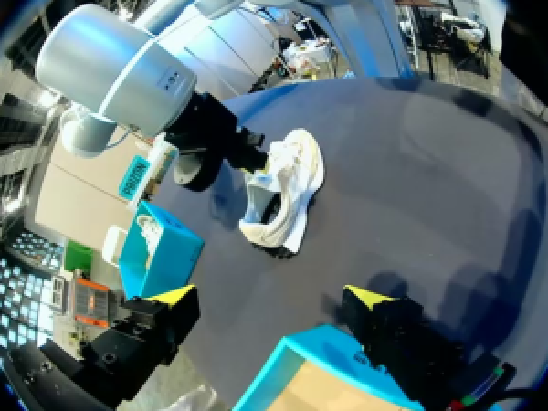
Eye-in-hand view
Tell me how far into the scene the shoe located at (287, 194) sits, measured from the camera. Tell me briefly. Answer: The camera is 13.6 inches from the shoe located at (287, 194).
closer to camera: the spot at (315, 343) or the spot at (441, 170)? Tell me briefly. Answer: It looks like the spot at (315, 343) is nearer.
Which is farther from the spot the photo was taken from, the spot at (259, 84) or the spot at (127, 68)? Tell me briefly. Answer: The spot at (259, 84), by depth.
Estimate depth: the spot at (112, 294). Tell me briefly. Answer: Roughly 104.1 inches from the viewpoint.
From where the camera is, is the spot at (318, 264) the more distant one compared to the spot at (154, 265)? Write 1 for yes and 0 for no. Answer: 0
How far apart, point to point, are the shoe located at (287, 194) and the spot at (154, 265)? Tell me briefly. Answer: My estimate is 15.7 inches.
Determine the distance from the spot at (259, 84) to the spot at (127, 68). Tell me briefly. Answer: Just about 110.6 inches.
